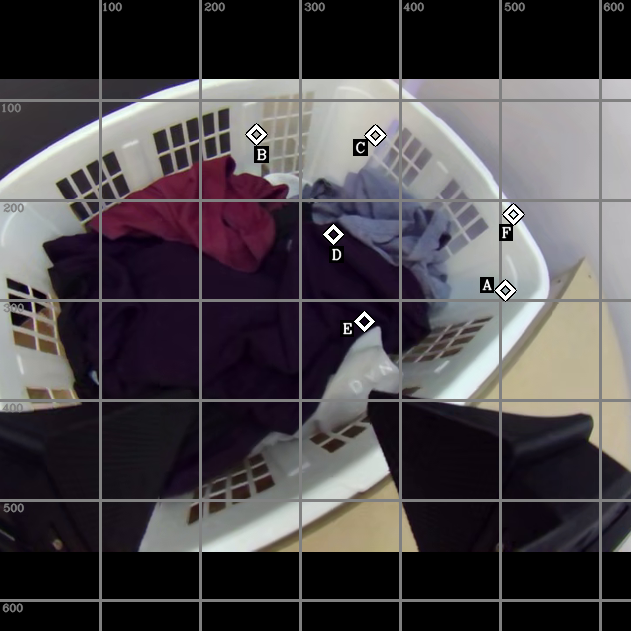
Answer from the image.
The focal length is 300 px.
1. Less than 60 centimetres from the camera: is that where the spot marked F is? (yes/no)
yes
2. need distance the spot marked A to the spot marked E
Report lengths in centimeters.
19.1 centimetres
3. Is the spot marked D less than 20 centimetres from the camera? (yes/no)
no
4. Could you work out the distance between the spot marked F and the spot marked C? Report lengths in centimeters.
23.1 centimetres
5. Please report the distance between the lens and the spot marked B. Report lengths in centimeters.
36.0 centimetres
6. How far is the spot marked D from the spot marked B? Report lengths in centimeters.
19.2 centimetres
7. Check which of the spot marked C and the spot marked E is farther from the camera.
the spot marked C
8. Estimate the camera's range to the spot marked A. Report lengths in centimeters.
32.2 centimetres
